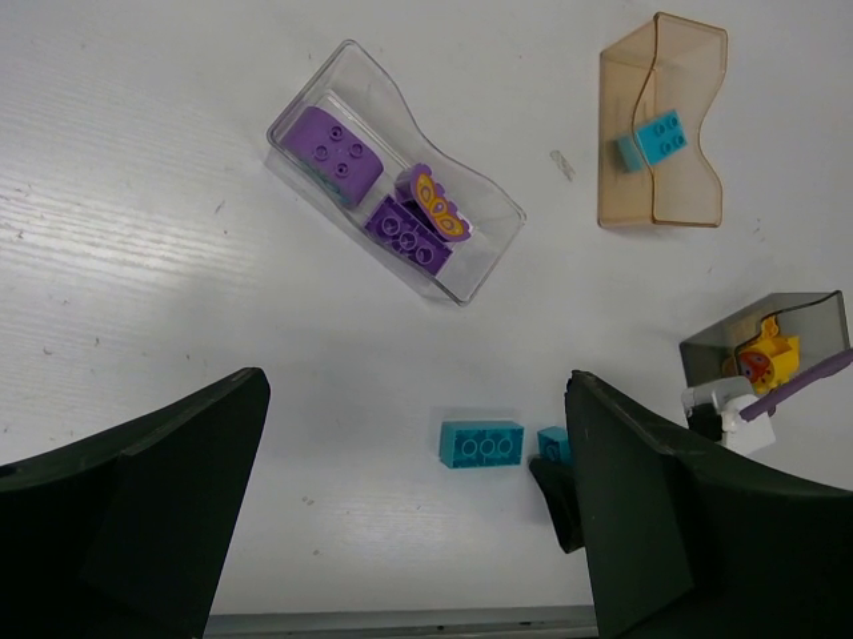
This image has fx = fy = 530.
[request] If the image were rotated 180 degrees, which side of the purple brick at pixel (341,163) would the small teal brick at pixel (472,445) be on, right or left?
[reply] left
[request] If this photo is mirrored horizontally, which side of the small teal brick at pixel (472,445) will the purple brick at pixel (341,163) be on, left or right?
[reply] right
